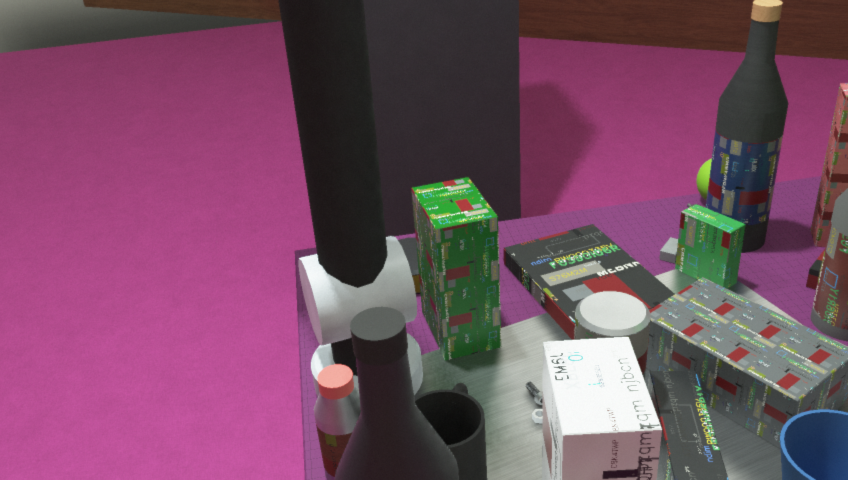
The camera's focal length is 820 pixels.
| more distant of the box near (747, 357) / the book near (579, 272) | The book |
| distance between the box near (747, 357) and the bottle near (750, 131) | 30.5 cm |
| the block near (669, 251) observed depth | 100.5 cm |
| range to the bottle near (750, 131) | 93.7 cm |
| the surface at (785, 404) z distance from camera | 71.4 cm |
